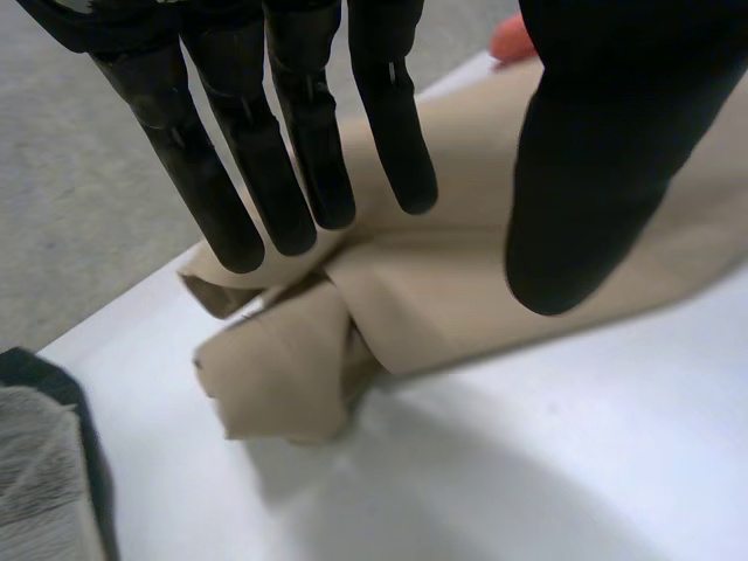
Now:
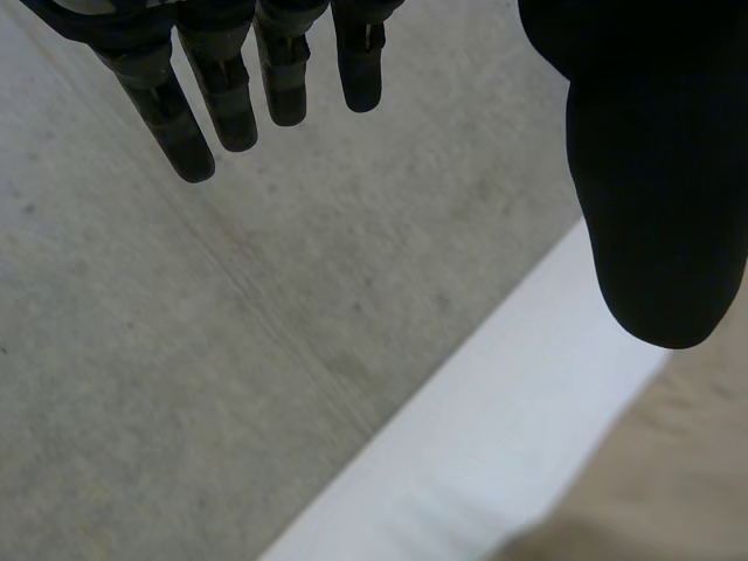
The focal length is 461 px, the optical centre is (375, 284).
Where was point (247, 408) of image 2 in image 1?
[103, 165]
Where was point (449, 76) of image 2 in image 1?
out of view
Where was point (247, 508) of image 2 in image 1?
[98, 258]
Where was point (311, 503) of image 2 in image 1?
[163, 265]
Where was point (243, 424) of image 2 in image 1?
[99, 180]
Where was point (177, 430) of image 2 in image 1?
[24, 170]
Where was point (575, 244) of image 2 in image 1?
[442, 86]
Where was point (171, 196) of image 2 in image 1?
out of view
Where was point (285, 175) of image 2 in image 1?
out of view
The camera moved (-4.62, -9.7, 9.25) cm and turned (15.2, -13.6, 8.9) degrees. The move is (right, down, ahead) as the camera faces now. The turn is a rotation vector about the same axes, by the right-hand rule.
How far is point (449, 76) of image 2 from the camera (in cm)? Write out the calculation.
In image 1: out of view, so can't triangulate
Estimated depth ≈ 76.1 cm
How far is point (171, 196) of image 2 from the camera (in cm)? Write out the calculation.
In image 1: out of view, so can't triangulate
Estimated depth ≈ 57.6 cm
